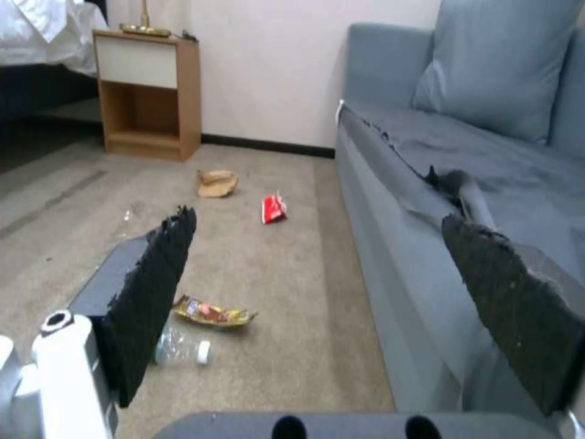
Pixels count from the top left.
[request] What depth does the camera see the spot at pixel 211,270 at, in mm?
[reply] I'd estimate 850 mm.
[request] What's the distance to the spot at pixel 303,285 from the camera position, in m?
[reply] 0.847 m, roughly.
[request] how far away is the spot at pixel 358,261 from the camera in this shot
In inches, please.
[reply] The depth is 37.2 in.
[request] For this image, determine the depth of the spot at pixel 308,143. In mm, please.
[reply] I'd estimate 1808 mm.
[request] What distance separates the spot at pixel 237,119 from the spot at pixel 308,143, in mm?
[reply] It comes to 436 mm.
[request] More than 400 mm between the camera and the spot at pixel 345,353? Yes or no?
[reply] Yes.
